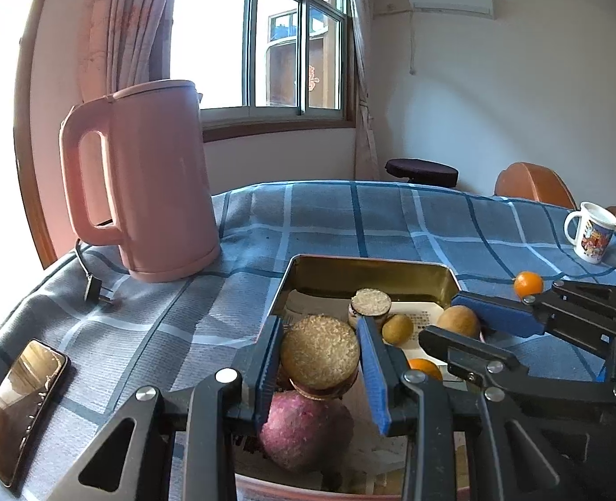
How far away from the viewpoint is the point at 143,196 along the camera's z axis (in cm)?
25.3

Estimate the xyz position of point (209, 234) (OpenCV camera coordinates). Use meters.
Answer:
(-0.124, -0.020, 0.330)

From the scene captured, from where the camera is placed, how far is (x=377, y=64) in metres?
2.147

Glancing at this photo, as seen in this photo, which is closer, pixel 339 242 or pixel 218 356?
pixel 218 356

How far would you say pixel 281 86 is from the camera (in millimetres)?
1539

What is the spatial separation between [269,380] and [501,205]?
50.5cm

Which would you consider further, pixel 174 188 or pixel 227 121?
pixel 227 121

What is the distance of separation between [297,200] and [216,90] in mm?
1125

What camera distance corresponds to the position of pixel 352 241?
0.366 metres

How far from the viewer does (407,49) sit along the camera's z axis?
1.926 m

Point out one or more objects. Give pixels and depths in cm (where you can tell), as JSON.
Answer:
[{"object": "pink kettle", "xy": [146, 182], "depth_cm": 24.8}, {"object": "round brown sesame-topped cake", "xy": [319, 358], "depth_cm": 10.3}, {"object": "gold metal tray", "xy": [359, 269], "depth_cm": 25.0}, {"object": "purple fruit", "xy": [306, 429], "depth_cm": 10.3}, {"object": "printed mug", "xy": [591, 231]}, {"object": "phone", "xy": [21, 409]}]

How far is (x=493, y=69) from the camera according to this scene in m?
1.576

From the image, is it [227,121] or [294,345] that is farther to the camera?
[227,121]

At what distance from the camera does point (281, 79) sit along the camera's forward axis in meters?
1.520

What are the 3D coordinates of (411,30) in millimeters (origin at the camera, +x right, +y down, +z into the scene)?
(942, -2072, 1809)

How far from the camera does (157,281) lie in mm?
287

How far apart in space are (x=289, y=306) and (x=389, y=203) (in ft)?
0.826

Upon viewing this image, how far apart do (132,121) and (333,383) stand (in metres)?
0.288
